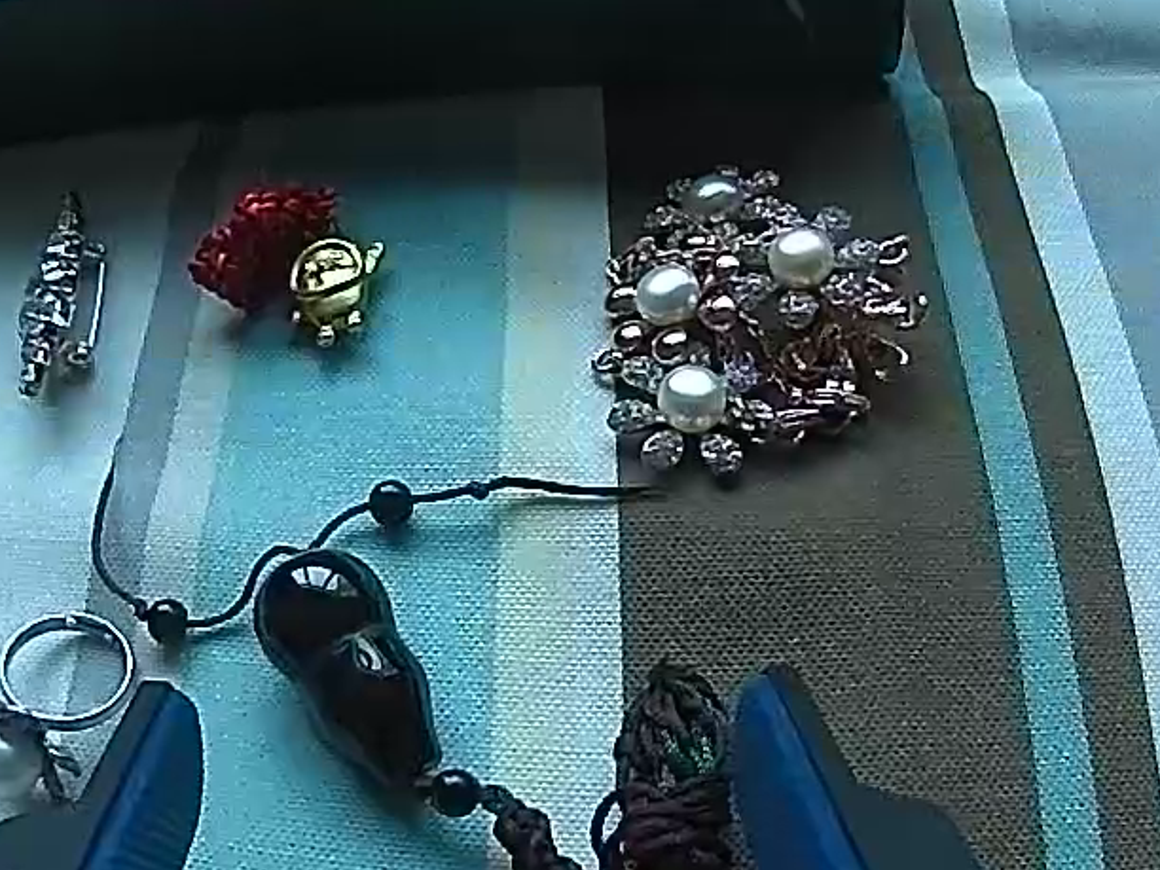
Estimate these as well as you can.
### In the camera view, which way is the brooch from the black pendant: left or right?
Right.

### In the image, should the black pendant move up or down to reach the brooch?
Up.

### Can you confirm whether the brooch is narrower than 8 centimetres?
Yes.

